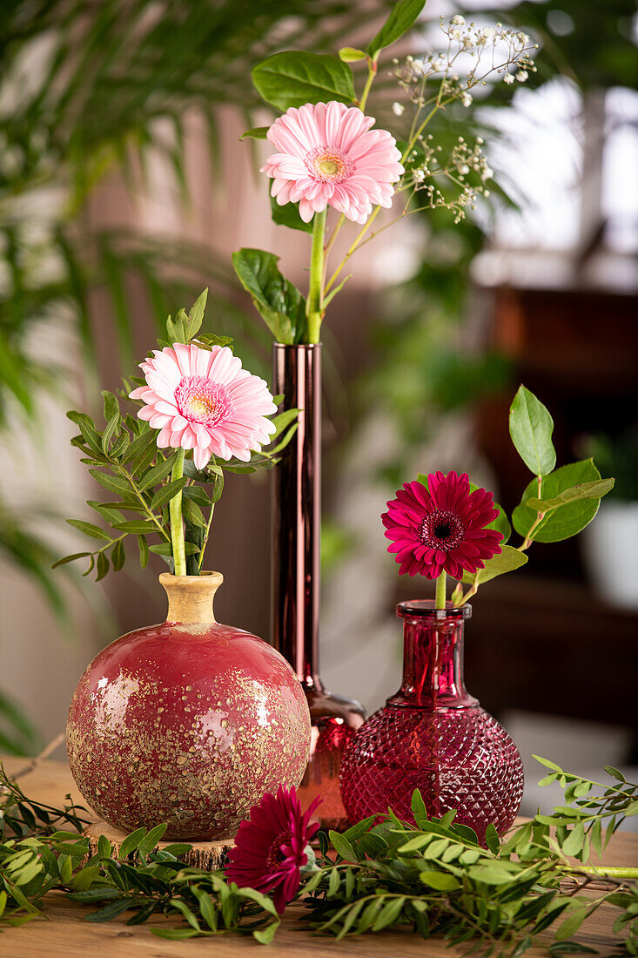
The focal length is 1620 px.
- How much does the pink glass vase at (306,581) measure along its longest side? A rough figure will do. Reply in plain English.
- It measures roughly 33 centimeters.
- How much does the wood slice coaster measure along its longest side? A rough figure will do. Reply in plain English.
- It measures roughly 9 centimeters.
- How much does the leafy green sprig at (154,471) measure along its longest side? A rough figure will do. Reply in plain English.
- It measures roughly 19 centimeters.
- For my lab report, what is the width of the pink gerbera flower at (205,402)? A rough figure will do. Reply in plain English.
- About 9 centimeters.
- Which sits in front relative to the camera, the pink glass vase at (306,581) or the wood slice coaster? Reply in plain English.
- It looks like the wood slice coaster is nearer.
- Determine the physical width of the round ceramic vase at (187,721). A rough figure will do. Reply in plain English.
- Maybe 14 centimeters.
